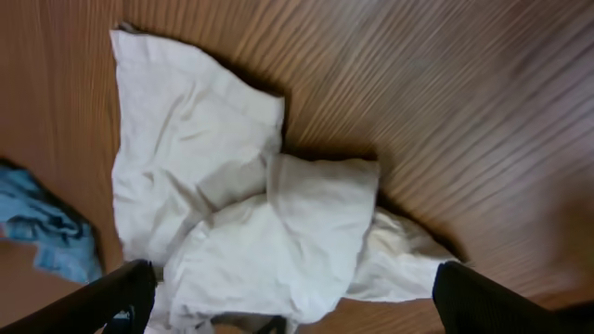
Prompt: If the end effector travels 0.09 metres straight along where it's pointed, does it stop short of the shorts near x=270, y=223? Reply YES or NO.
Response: YES

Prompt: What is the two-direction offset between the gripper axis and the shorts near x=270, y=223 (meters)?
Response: 0.021 metres left / 0.082 metres down

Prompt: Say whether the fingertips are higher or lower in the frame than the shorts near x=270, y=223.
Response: lower

